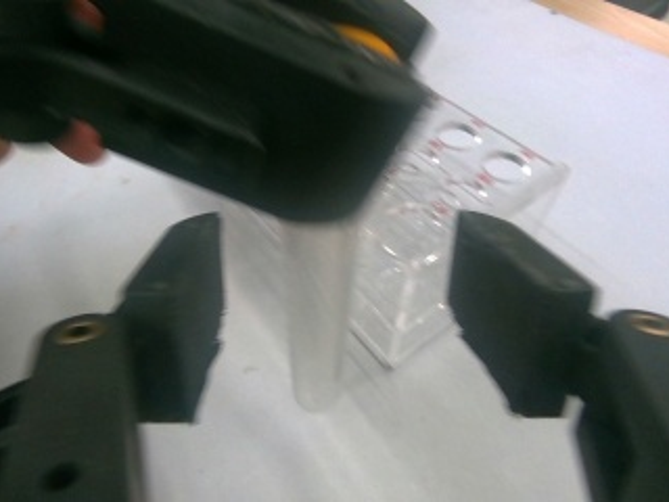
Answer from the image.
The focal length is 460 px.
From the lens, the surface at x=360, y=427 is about 0.18 meters away.
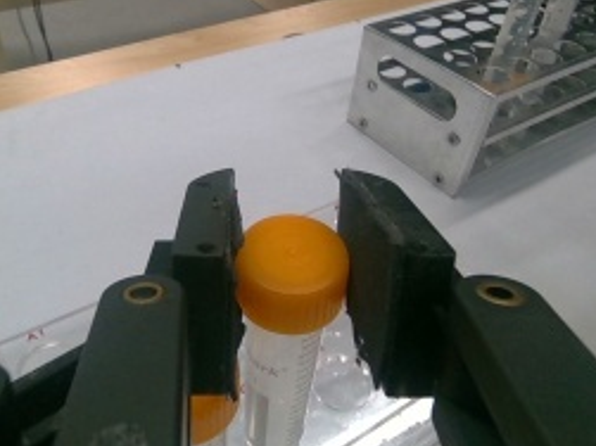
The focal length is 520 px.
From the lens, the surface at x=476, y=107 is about 0.29 meters away.
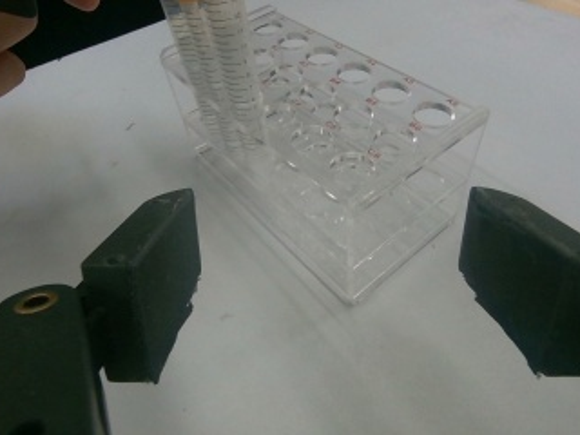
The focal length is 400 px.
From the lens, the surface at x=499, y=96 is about 0.28 meters away.
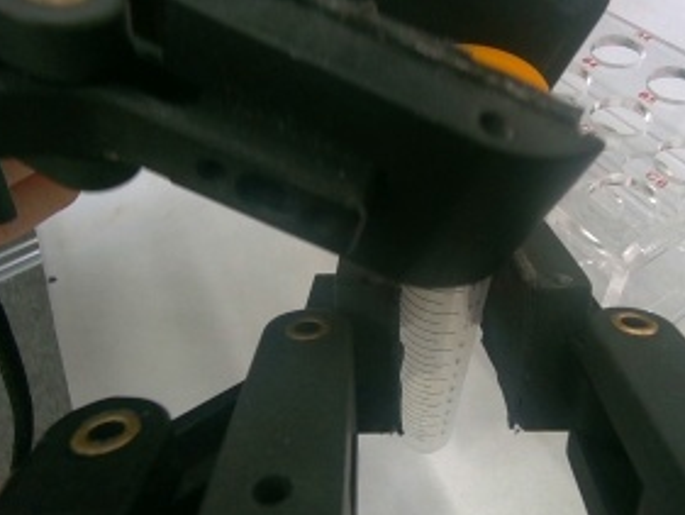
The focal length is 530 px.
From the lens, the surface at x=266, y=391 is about 0.07 meters away.
